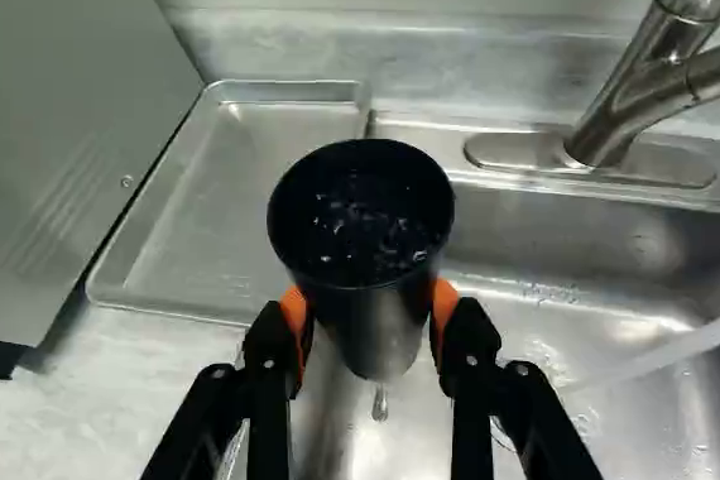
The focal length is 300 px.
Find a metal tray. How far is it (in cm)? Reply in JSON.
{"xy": [161, 258], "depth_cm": 32.0}
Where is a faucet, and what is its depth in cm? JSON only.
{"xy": [641, 87], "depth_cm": 23.3}
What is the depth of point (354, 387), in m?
0.429
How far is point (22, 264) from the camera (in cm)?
23.6
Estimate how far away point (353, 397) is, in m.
0.424
